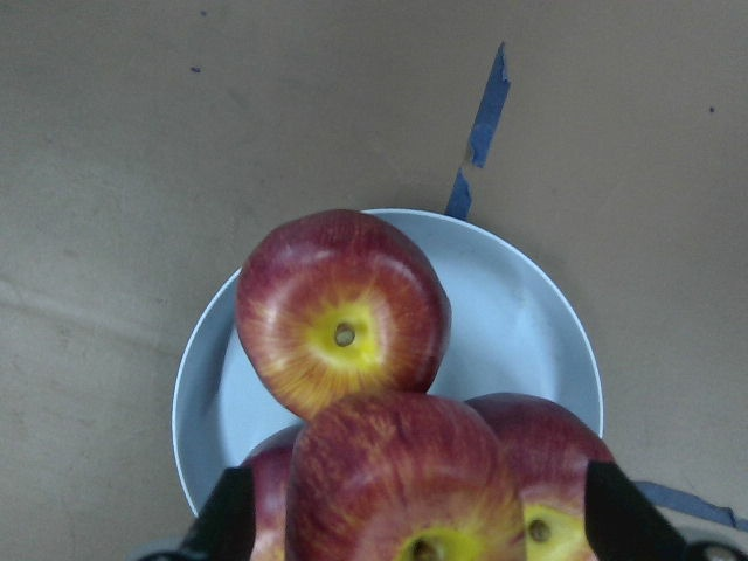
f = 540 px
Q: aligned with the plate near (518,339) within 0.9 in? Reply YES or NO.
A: NO
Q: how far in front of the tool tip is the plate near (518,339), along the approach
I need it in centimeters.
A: 8.1
